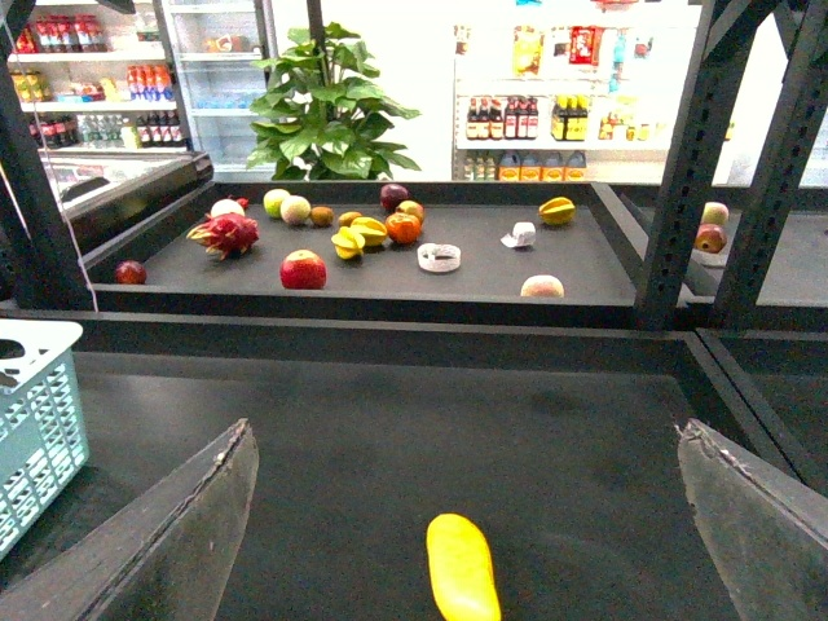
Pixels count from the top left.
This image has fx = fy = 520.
Question: sideways offset the mango at (462, 567) vs gripper
a: 37 mm left
b: 37 mm right
Answer: b: 37 mm right

Question: How much higher or lower than the tool line is the mango at (462, 567), as seen by the wrist camera?
a: 381 mm up
b: 381 mm down
Answer: b: 381 mm down

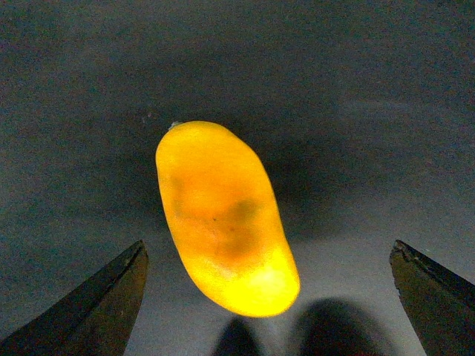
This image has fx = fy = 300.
Question: sideways offset the mango at (223, 214) vs gripper
Answer: 15 mm left

